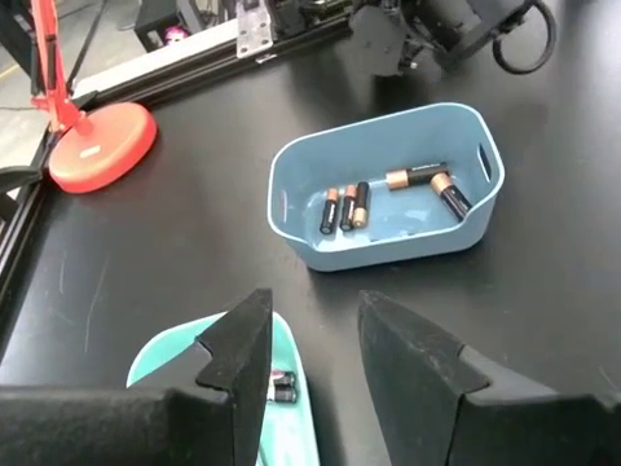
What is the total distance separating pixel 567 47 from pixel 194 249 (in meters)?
0.406

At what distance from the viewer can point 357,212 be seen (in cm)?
34.1

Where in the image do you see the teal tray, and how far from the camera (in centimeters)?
[295,427], 25.9 centimeters

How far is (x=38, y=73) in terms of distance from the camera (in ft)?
1.586

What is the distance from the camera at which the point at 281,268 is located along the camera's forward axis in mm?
347

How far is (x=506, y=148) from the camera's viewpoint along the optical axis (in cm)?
36.0

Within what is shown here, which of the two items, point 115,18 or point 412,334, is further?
point 115,18

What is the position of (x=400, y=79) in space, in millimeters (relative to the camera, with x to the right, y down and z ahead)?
(97, -167, 466)

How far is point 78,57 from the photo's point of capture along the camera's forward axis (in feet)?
10.891

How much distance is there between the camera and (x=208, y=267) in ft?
1.217

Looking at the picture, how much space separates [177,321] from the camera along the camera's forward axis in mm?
341

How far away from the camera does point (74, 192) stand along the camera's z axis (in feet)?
1.665

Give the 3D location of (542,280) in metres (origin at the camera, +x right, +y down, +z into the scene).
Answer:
(0.149, 0.031, 0.281)

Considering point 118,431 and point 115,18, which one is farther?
point 115,18

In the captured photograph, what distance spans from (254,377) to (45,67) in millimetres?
558

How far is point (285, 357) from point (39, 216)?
0.410 m

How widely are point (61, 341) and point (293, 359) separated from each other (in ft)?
0.782

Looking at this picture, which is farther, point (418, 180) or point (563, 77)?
point (563, 77)
